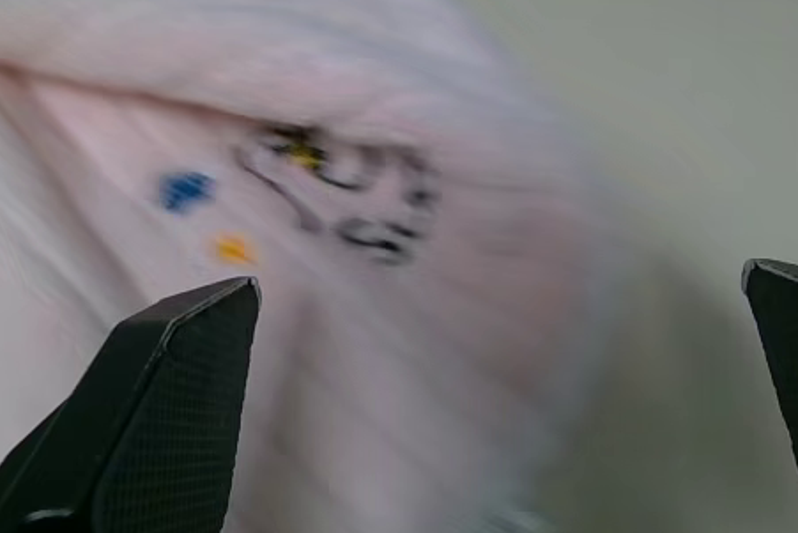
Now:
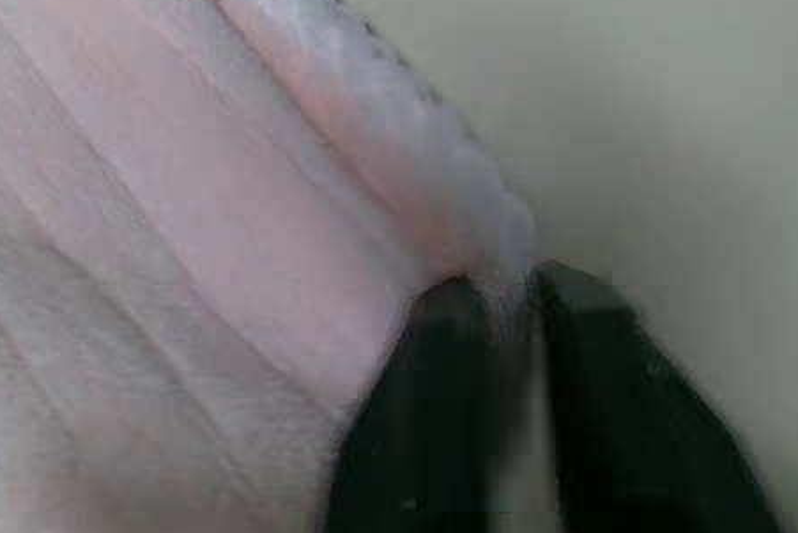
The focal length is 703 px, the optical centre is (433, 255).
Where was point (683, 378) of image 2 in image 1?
on the gripper
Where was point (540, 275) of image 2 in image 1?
on the gripper
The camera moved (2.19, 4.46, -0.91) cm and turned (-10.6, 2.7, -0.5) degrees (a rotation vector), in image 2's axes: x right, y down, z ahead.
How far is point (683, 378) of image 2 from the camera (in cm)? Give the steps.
Match in image 1: it moves with the camera, so can't triangulate
Depth by eye ≈ 7.1 cm
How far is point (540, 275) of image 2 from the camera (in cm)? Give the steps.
Match in image 1: it moves with the camera, so can't triangulate
Depth by eye ≈ 8.8 cm
